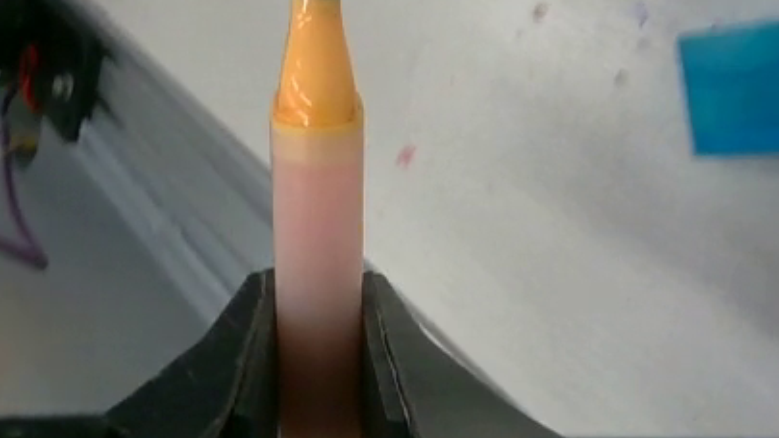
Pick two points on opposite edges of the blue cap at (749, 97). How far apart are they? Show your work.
Actual span ≈ 3.1 cm
Endpoints: (742, 26), (756, 154)
Apparent span = √((756 − 742)² + (154 − 26)²) = 129 px
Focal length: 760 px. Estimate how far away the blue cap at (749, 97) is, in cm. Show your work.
Depth = focal length × actual span ÷ apparent span = 760 × 3.1 ÷ 129 = 18.3 cm
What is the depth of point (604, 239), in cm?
21.4
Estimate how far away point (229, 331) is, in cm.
11.1
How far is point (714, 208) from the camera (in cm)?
19.1
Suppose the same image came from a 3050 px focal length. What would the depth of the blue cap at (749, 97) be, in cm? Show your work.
Depth = focal length × actual span ÷ apparent span = 3050 × 3.1 ÷ 129 = 73.3 cm
